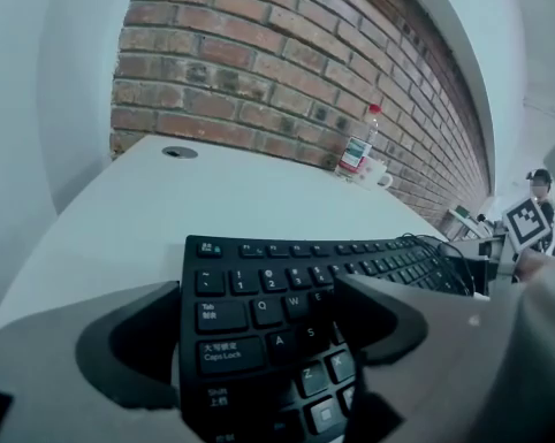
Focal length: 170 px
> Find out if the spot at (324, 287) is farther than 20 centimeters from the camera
nope
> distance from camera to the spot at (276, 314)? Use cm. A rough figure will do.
10 centimeters
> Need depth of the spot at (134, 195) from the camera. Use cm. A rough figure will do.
15 centimeters
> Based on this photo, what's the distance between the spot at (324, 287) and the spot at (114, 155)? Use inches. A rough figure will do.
19 inches
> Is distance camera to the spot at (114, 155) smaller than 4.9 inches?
nope
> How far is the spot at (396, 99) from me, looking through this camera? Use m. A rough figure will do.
0.45 meters
